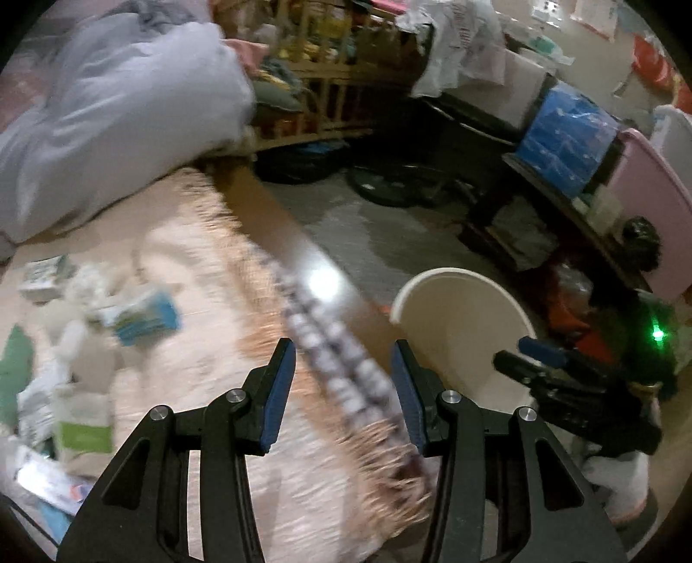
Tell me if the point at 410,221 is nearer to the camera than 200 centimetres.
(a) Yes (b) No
a
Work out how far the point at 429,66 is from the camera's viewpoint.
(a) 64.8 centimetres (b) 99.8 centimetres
a
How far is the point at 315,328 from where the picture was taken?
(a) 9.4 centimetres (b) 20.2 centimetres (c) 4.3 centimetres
b
